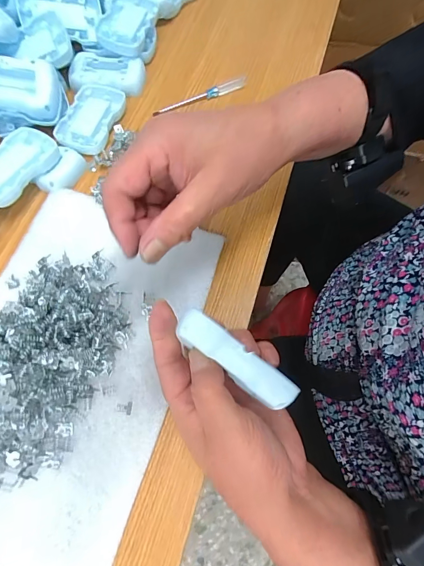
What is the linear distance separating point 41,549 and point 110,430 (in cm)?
8.8

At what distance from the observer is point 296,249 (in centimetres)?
58.4

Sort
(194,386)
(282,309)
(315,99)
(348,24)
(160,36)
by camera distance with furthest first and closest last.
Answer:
(348,24)
(282,309)
(160,36)
(315,99)
(194,386)

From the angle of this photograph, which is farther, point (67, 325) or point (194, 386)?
point (67, 325)

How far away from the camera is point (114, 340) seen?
28.3 centimetres

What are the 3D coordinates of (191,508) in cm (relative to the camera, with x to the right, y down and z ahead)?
(-1.6, 17.3, 24.4)

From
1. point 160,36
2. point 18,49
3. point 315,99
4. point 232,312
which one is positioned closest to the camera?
point 315,99

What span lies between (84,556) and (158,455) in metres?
0.080

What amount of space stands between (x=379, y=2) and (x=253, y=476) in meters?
1.290

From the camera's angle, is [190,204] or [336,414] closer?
[190,204]

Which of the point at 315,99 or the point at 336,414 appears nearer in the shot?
the point at 315,99

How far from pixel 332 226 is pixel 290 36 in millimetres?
275

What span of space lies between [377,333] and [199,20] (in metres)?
0.481

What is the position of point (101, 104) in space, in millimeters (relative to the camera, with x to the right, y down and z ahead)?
(-126, -204, 400)

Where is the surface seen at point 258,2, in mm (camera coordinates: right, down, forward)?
(68, -403, 502)

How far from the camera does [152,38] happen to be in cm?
44.1

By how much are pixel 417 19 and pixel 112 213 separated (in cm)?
132.4

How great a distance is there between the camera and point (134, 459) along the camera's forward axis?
25.1 cm

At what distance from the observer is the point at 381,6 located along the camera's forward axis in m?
0.990

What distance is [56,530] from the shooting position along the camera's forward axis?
0.233 m

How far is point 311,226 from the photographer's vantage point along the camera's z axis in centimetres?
56.3

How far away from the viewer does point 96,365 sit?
0.896ft

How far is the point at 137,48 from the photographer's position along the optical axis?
420 mm
